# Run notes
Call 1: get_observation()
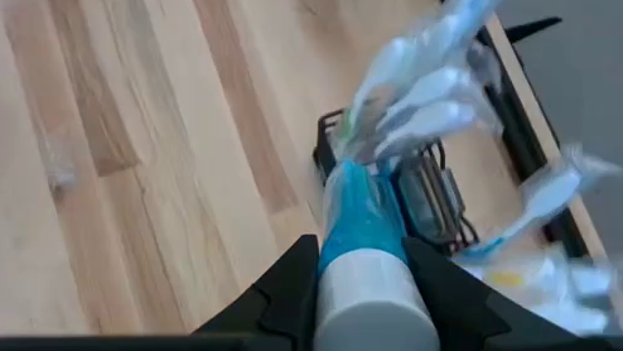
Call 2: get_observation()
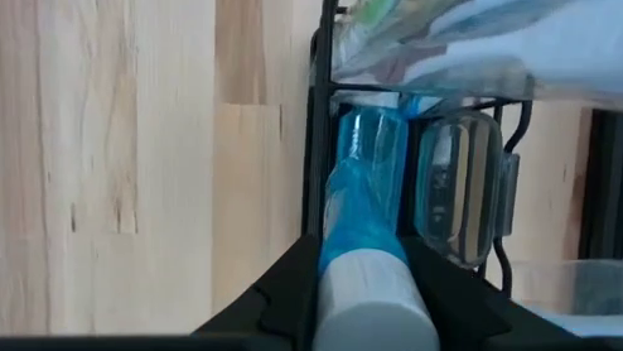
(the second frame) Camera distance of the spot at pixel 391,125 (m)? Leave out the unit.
0.20

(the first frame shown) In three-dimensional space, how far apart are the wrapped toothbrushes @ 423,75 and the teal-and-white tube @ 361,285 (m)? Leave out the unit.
0.16

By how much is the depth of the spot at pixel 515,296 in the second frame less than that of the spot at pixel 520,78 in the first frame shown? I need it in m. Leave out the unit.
0.13

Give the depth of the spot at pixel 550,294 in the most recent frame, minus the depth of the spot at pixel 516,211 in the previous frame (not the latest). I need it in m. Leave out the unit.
-0.11

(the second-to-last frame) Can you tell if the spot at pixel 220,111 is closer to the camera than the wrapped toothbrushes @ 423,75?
Nope

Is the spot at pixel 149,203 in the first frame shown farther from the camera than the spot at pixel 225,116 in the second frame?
Yep

